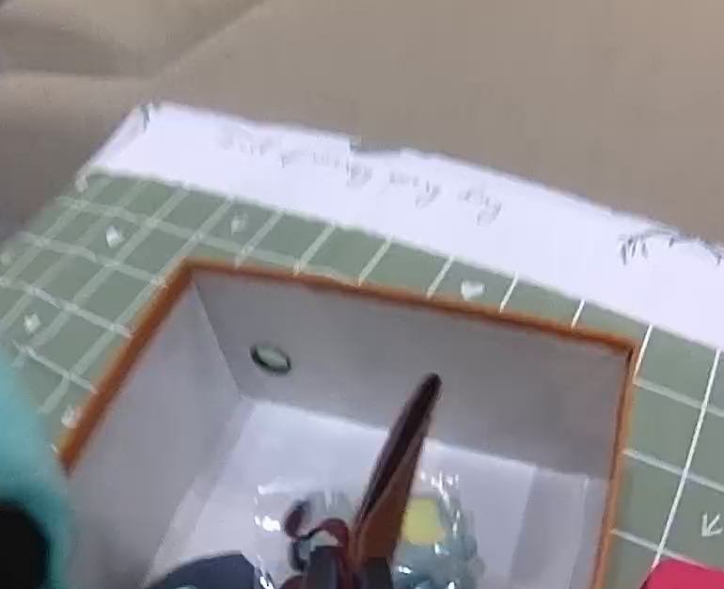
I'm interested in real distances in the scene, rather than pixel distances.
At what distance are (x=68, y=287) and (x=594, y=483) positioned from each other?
0.40m

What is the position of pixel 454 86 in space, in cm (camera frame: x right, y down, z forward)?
(8.8, -20.2, 65.5)

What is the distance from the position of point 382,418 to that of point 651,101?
0.43m

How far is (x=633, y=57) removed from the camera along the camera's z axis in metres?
0.66

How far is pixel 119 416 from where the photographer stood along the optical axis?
0.30 m

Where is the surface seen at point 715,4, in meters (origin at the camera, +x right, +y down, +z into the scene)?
(0.440, -0.385, 0.761)

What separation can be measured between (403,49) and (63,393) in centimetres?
49.1

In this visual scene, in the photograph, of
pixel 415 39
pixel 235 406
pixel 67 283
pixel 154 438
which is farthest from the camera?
pixel 415 39

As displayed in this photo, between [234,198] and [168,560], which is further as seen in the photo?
[234,198]

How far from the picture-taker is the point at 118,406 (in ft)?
0.98

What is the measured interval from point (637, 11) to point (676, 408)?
556 mm

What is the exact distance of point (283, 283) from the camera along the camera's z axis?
0.32m

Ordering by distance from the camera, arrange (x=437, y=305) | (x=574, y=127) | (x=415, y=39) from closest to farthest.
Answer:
(x=437, y=305) → (x=574, y=127) → (x=415, y=39)

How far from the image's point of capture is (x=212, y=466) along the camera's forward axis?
1.261ft

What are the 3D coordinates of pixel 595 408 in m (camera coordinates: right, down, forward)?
(0.108, 0.050, 0.310)

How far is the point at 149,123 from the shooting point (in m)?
0.67

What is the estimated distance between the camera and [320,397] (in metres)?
0.39

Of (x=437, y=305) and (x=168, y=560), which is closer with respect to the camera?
(x=437, y=305)

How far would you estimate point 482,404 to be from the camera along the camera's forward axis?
0.34 metres

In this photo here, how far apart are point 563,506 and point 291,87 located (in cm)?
50.4

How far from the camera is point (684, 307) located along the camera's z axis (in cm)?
43.5

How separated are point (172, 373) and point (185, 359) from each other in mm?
13

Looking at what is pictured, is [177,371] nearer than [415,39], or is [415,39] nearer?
[177,371]
